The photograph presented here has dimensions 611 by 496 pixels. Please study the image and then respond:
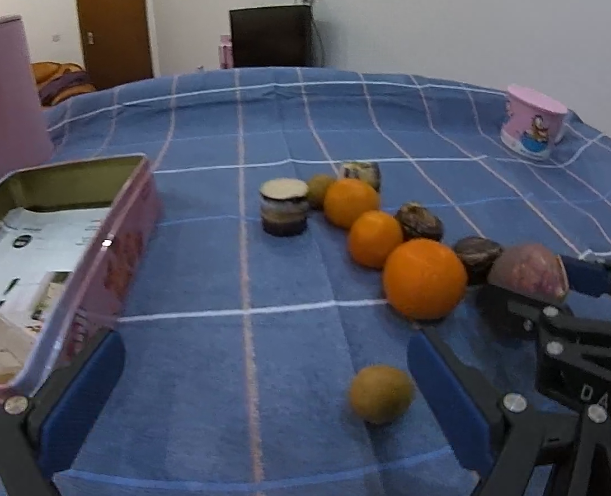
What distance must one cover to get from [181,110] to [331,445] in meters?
0.427

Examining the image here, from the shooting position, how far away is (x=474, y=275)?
0.620 ft

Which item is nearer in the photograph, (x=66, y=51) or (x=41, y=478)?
(x=41, y=478)

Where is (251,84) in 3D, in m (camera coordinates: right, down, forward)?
(-0.070, -0.223, 0.425)

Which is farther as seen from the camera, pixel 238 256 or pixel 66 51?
pixel 66 51

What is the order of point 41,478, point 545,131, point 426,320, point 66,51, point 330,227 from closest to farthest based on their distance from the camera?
point 41,478, point 426,320, point 330,227, point 545,131, point 66,51

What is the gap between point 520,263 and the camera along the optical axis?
151 mm

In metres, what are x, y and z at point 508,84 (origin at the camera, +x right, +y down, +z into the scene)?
(0.718, -0.544, 0.927)

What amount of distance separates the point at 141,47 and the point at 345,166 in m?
4.474

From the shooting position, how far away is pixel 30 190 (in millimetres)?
232

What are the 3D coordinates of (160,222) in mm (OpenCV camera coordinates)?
(-108, -18, 240)

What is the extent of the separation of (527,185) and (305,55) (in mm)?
1498

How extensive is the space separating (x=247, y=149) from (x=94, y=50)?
424.0 cm

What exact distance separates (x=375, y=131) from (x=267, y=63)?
1.634m

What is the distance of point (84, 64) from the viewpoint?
9.879 ft

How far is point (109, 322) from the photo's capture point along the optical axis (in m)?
0.155

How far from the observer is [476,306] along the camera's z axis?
0.609 ft

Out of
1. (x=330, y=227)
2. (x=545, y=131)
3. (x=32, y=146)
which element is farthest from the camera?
(x=545, y=131)

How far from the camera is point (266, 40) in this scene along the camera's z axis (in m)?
1.654

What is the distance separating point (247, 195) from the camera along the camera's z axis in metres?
0.275

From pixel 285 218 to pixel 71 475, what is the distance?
7.65 inches

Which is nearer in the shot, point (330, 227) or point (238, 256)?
point (238, 256)

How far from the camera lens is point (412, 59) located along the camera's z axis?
1.205m
